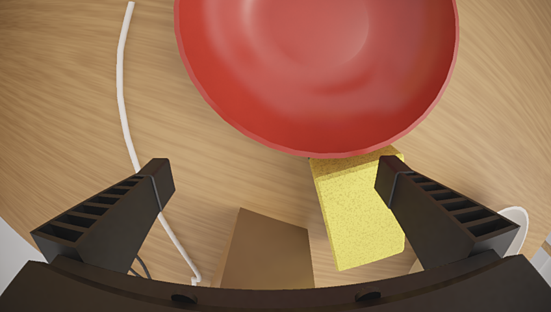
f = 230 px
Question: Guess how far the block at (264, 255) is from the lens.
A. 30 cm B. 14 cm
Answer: B

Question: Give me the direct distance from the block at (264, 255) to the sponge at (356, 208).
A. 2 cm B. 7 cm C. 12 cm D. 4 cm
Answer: B

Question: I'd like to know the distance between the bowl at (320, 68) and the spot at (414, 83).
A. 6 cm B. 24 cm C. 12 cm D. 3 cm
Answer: A

